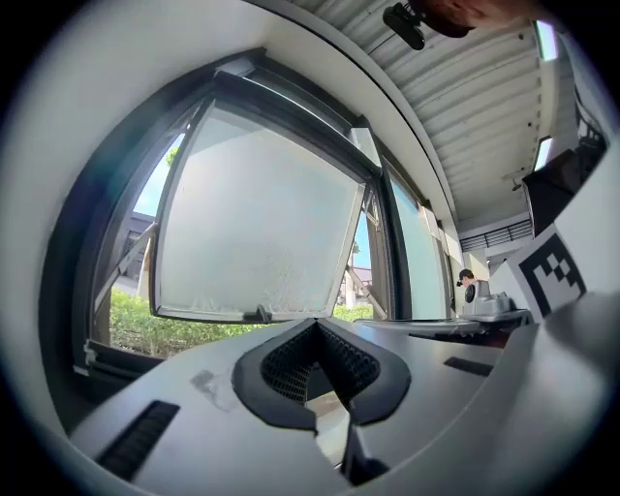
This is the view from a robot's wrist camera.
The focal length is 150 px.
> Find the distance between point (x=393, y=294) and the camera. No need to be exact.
52cm.
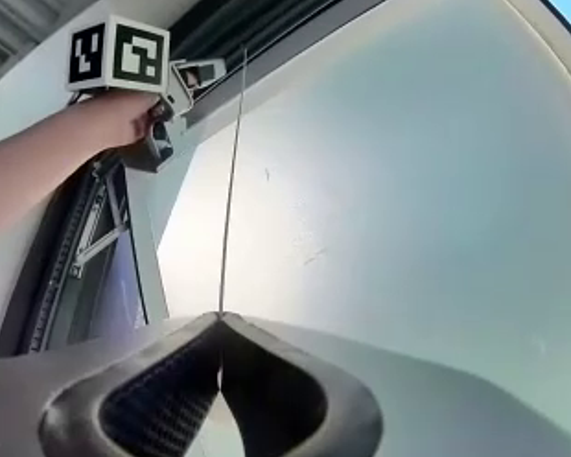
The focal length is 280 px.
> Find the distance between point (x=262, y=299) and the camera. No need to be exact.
45cm.
